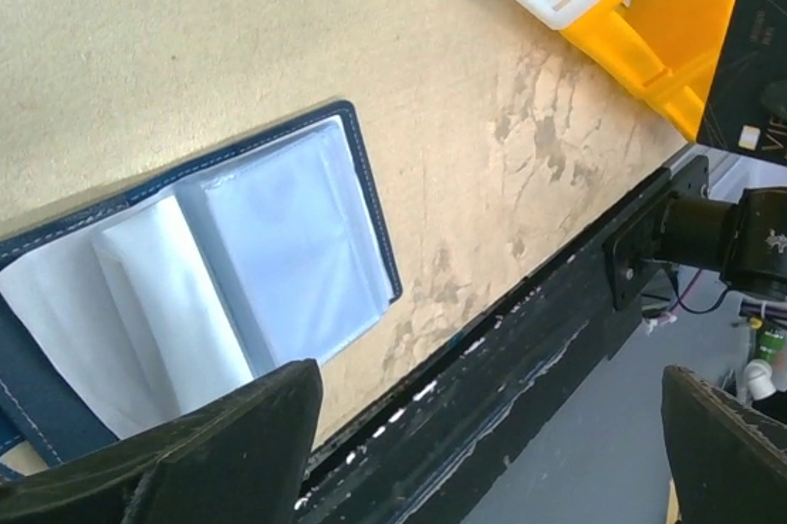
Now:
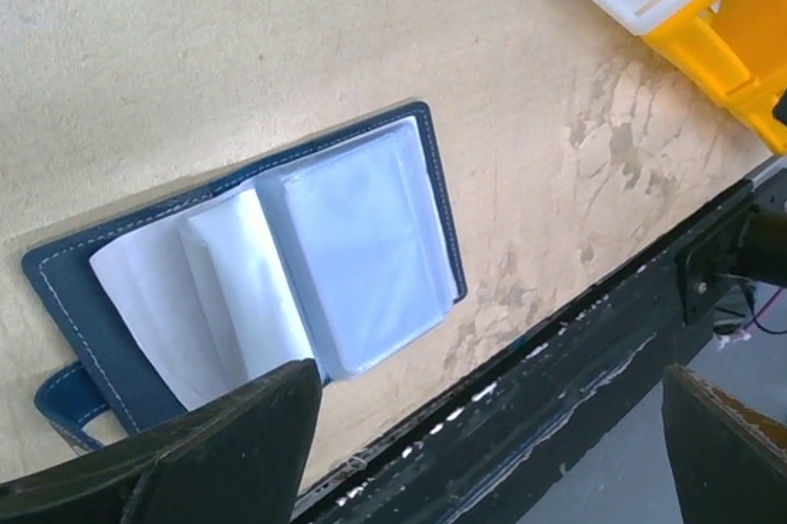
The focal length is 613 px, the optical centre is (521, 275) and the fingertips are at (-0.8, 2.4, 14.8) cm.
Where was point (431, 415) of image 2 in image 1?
[372, 418]
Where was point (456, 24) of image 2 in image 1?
[377, 21]
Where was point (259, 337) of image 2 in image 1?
[189, 353]
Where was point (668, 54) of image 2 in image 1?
[585, 48]
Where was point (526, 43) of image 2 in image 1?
[447, 39]
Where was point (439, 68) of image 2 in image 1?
[362, 66]
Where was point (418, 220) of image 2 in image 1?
[348, 221]
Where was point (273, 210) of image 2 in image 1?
[196, 218]
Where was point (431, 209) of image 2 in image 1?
[361, 209]
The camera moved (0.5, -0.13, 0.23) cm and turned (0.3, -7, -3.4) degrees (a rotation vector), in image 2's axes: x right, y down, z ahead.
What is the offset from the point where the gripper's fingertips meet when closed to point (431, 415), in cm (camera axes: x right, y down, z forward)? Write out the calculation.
Same point in image 1: (372, 418)
Lens distortion: small
Without the rotation = (372, 418) rotated by (-0.3, 7, 3.4) degrees = (441, 411)
Parallax in x = 441 - 431 = 10 px
Pixels from centre = 441 - 521 = -80 px
Depth = (focal length × move right - pixels from centre × move ahead) / parallax = (613 × 0.5 - (-80) × 0.23) / 10 = (306.5 - (-18.4)) / 10 = 324.9 / 10 = 32.5 cm
Right of the camera = (x - centre x) × depth / focal length = (431 - 521) × 32.5 / 613 = -4.8 cm
Down from the camera = (y - centre y) × depth / focal length = (415 - 275) × 32.5 / 613 = 7.4 cm
Offset = (right, down, depth) - fingertips = (-4.8, 7.4, 32.5) - (-0.8, 2.4, 14.8) = (-4.0, 5.0, 17.7) cm
Is that point where the fingertips would close? no
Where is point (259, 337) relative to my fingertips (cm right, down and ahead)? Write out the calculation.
Same point in image 1: (189, 353)
Lens distortion: small, but there's too little parallax to triangulate reliably
Depth by eye ≈ 23.3 cm
Right of the camera = (x - centre x) × depth / focal length = (259 - 521) × 23.3 / 613 = -10.0 cm
Down from the camera = (y - centre y) × depth / focal length = (337 - 275) × 23.3 / 613 = 2.4 cm
Offset = (right, down, depth) - fingertips = (-10.0, 2.4, 23.3) - (-0.8, 2.4, 14.8) = (-9.2, 0.0, 8.5) cm
Is that point where the fingertips would close? no
